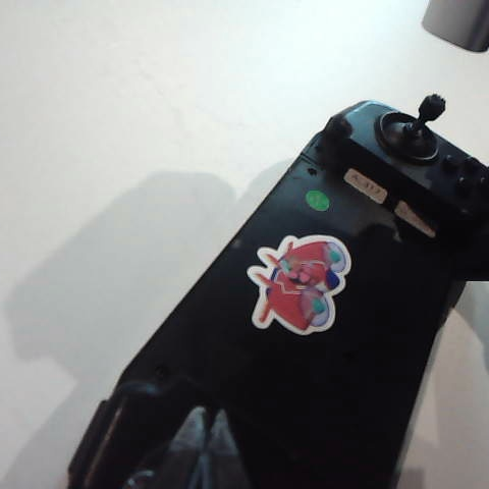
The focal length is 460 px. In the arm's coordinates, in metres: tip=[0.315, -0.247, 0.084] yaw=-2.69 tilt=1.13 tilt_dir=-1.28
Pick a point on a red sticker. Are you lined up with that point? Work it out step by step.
Red sticker: at (300, 279)
Going straight down, the gripper lands at: (155, 471)
Error right in the image ≈ 0.036 m
Error up in the image ≈ 0.059 m
Image right, in the arm's axes = (cos(yaw), sin(yaw)) = (cos(-2.69), sin(-2.69)) = (-0.900, -0.436)
Image up, in the arm's axes = (-sin(yaw), cos(yaw)) = (0.436, -0.900)
Move = error right × image right + error up × image up = 0.036 × (-0.900, -0.436) + 0.059 × (0.436, -0.900) = (-0.007, -0.069) m
Target = tip + move = (0.315, -0.247) + (-0.007, -0.069) = (0.308, -0.316) m
Distance to move = √((-0.007)² + (-0.069)²) = 0.069 m
Lined up (within 0.02 m)? 0.069 ≥ 0.02, so no
